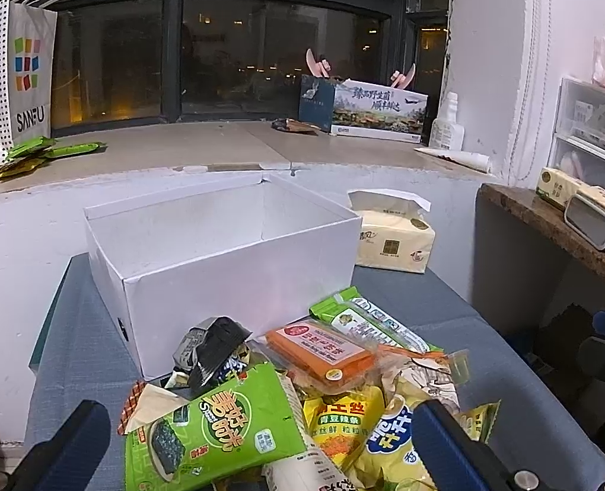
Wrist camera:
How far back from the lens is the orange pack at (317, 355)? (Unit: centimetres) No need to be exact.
The depth is 31 cm.
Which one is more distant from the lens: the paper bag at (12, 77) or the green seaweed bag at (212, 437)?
Probably the paper bag.
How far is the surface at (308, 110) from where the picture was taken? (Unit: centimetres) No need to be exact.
It's 101 cm away.
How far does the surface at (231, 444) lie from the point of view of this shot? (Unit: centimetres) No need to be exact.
Roughly 21 cm from the viewpoint.
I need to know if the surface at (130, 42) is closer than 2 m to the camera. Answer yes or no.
Yes
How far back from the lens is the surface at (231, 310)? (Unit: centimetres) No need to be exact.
Maybe 35 cm.
